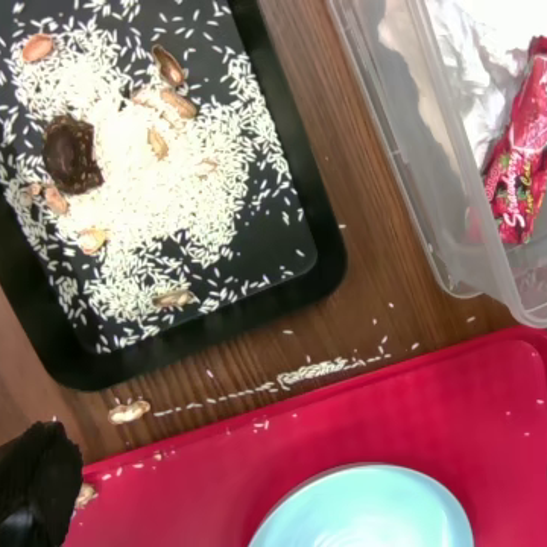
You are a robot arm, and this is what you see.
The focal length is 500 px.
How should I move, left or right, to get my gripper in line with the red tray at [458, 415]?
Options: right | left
right
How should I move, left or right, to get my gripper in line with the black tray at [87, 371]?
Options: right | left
left
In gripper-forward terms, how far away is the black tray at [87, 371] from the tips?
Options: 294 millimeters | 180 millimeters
180 millimeters
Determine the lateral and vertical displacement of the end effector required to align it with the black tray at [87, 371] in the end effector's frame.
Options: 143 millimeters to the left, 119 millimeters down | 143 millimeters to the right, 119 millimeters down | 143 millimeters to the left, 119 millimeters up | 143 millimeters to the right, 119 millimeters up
143 millimeters to the left, 119 millimeters down
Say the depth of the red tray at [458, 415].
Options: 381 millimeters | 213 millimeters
381 millimeters
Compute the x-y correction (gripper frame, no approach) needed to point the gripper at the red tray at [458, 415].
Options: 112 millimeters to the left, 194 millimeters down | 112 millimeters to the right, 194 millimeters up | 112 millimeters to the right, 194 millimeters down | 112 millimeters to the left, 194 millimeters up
112 millimeters to the right, 194 millimeters down
